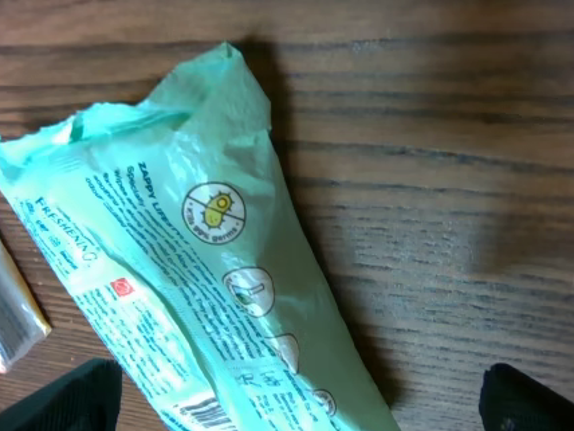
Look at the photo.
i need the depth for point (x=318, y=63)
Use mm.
97
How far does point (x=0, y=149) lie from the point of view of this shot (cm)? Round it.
11
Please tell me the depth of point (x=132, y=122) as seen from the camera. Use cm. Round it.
9
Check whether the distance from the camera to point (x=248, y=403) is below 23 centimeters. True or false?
true
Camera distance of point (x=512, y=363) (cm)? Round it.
12
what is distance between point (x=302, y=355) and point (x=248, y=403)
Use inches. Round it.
1
